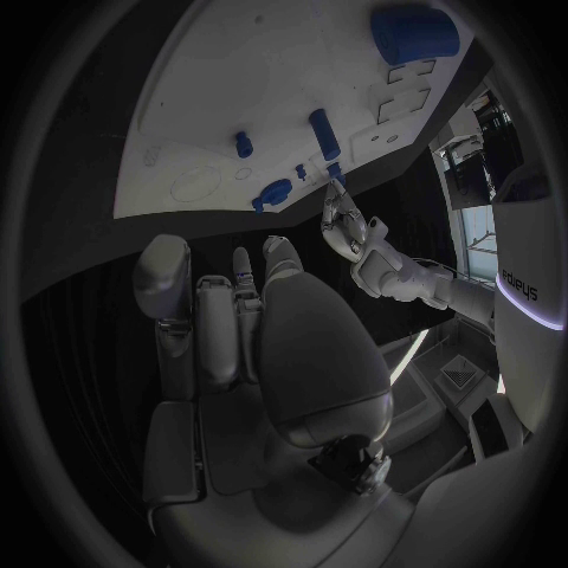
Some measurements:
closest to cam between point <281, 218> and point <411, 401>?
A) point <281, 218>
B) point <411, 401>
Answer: A)
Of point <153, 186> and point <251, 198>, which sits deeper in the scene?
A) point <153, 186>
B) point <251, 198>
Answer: B)
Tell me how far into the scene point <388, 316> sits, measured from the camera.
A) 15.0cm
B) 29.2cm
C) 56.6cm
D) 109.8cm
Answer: D)
